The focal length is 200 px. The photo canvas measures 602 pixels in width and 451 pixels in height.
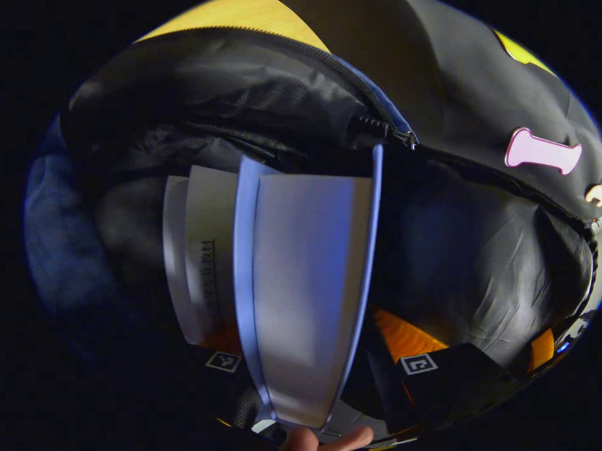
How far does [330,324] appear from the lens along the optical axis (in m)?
0.056

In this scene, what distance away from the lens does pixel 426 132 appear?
26.8cm

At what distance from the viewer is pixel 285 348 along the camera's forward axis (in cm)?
6.2

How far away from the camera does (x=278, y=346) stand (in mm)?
62

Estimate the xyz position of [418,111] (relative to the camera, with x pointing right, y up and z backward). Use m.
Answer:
(0.207, 0.245, -0.260)

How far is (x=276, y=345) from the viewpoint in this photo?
6.2cm

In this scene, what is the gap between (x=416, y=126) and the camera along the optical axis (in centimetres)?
26.4

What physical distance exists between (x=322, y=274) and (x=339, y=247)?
11mm

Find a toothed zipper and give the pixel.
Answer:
[377,123]

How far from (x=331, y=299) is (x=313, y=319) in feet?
0.035

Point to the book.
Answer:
[302,282]

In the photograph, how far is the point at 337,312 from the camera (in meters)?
0.055

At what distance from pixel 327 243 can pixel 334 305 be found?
0.022 m

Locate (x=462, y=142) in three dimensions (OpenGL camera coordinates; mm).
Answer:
(311, 193, -262)

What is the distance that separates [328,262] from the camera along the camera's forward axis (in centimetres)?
5.5

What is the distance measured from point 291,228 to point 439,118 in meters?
0.417
